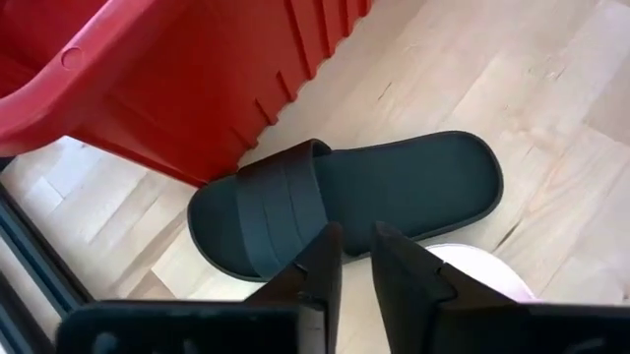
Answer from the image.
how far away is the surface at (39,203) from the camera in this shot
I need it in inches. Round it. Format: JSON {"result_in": 14}
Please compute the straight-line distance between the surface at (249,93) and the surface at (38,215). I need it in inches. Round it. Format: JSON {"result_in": 11}
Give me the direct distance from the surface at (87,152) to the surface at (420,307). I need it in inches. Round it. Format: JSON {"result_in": 16}
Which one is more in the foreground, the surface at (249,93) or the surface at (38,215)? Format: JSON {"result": "surface at (249,93)"}
